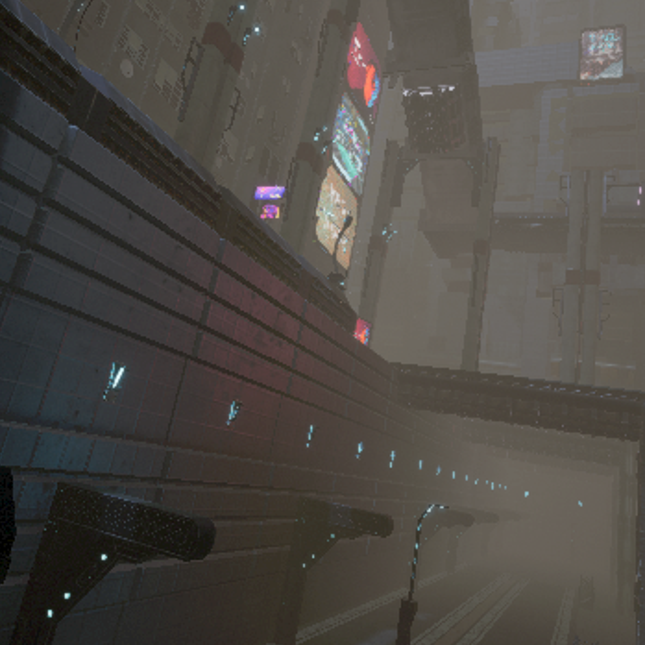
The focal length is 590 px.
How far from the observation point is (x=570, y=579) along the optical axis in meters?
60.7

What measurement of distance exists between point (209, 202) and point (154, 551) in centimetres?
983

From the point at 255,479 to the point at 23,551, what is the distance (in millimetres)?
8931

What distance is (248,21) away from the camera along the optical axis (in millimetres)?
24721

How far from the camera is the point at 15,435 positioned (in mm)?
11504

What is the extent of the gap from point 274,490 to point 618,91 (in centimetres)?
5748

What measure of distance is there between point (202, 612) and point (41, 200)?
12996mm

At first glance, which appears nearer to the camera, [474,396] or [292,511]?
[292,511]

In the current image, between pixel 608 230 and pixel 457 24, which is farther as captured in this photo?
pixel 608 230

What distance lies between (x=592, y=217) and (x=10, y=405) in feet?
135

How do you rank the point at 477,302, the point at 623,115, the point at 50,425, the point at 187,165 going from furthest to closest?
the point at 623,115, the point at 477,302, the point at 187,165, the point at 50,425

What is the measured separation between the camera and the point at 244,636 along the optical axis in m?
20.8

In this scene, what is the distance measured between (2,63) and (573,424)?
93.7 feet

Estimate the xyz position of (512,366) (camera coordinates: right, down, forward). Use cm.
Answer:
(1808, 395, 5715)

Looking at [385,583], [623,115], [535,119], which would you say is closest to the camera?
[385,583]

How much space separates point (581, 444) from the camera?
48.0 meters

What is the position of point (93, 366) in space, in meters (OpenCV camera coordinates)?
(-5.13, 0.94, 13.37)

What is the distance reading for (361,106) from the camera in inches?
2059

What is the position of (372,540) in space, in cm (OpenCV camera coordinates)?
(255, 1101, 3178)

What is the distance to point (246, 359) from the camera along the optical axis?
18891 millimetres

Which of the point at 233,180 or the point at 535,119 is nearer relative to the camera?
the point at 233,180

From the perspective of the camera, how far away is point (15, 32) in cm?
1113

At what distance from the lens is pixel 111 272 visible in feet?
43.5
